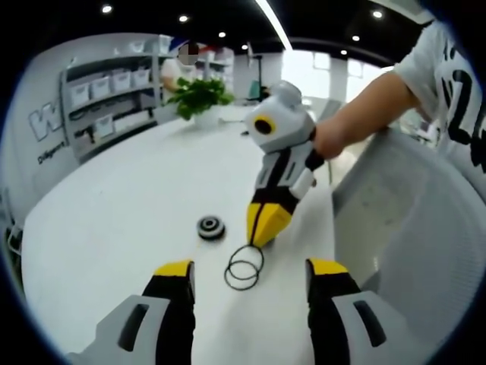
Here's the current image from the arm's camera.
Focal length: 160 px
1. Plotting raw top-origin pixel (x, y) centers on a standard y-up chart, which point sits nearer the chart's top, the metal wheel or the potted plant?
the metal wheel
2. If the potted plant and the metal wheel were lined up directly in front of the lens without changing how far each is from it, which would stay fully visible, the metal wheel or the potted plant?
the metal wheel
